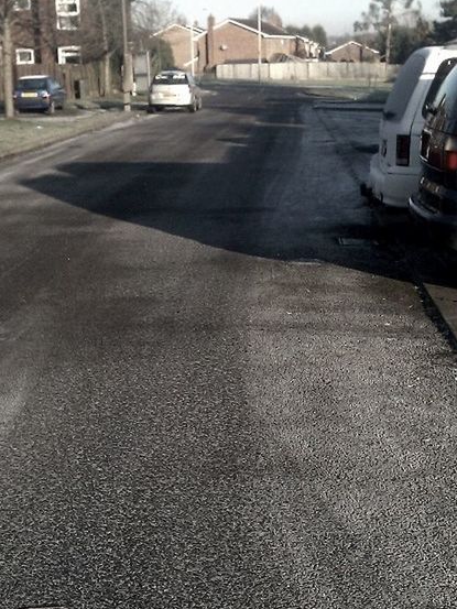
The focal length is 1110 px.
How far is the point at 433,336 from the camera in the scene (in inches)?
280

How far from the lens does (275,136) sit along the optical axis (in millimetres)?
28630

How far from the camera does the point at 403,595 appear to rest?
366 cm

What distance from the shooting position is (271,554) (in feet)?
13.1

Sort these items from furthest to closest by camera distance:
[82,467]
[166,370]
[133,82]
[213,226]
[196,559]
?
[133,82], [213,226], [166,370], [82,467], [196,559]

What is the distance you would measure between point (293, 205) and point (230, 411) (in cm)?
864

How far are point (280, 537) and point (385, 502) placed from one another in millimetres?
527

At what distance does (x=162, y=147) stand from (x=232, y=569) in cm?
2153

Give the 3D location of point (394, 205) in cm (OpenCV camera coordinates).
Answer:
(159, -95, 1052)

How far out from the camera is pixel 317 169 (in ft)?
62.9

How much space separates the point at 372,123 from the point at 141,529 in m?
31.2

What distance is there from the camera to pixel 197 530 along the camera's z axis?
4.20 m

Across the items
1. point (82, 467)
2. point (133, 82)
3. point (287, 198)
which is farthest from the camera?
point (133, 82)

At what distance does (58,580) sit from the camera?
383 centimetres

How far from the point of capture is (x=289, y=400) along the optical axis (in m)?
5.77

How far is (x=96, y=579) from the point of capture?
3.83 m

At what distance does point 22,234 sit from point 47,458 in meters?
7.25

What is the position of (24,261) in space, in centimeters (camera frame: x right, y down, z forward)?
(-185, -39, 1022)

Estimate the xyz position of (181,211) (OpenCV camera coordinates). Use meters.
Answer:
(-0.57, -1.12, 13.49)

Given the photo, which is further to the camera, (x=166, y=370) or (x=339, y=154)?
(x=339, y=154)

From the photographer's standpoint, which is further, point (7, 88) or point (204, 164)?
point (7, 88)

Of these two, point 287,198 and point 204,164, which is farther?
point 204,164

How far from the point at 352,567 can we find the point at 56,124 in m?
30.7
